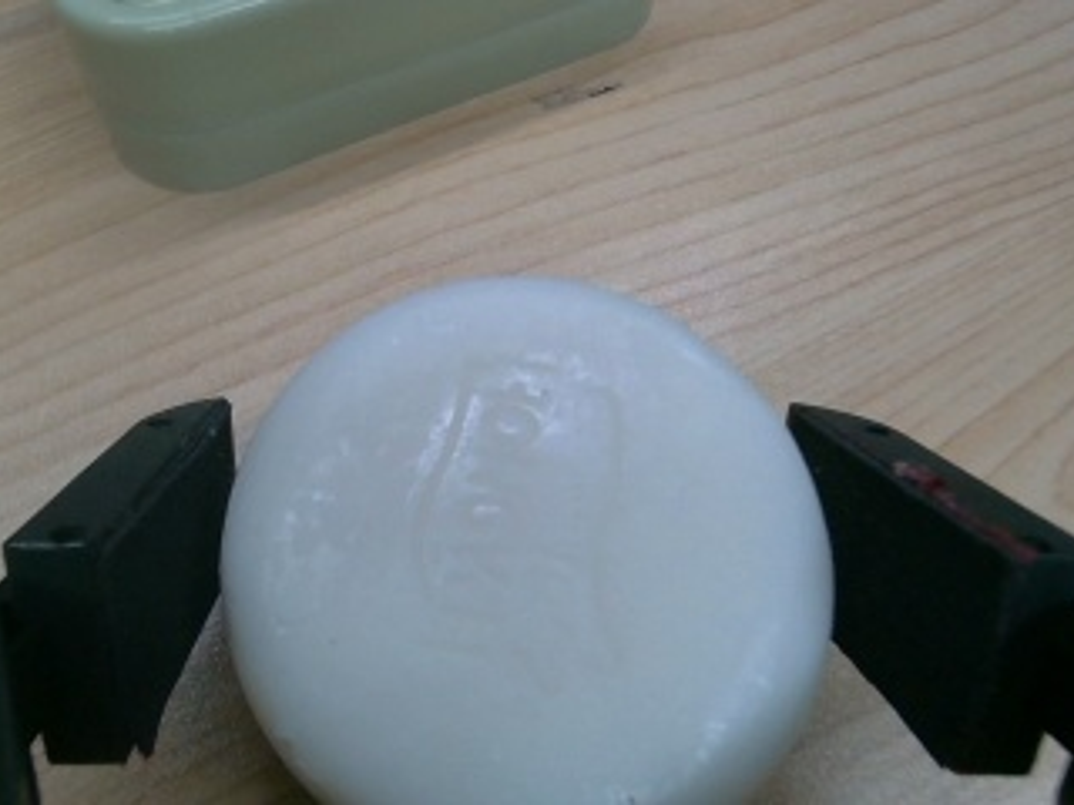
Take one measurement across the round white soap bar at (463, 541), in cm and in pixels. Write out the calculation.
Real span ≈ 5.7 cm
Opposite edges: (226, 541), (823, 541)
Span in the image = 823 - 226 = 597 px
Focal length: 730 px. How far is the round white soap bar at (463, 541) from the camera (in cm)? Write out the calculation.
Depth = focal length * real span / span in the image = 730 * 5.7 / 597 = 7.0 cm
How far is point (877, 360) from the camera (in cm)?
12.3
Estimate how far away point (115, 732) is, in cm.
6.5
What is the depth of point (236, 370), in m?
0.12
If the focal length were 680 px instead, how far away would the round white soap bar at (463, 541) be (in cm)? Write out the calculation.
Depth = focal length * real span / span in the image = 680 * 5.7 / 597 = 6.5 cm
